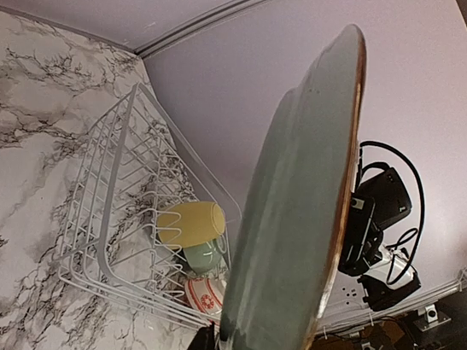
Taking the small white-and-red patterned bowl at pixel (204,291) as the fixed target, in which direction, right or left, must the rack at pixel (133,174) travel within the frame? right
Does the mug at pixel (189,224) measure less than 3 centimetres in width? no
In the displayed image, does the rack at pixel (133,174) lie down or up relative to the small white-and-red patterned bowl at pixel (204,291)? up
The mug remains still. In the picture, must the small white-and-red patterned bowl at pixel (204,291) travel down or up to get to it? up
